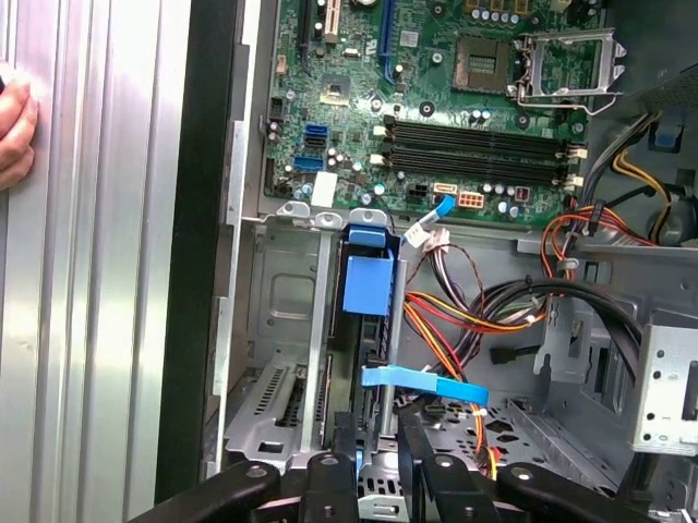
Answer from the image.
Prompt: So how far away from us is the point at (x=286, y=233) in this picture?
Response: The point at (x=286, y=233) sits about 349 millimetres away.

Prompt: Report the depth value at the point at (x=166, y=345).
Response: Around 184 millimetres.

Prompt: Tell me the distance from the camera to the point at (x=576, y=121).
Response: It's about 330 millimetres away.

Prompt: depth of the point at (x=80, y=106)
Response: Maybe 346 millimetres.

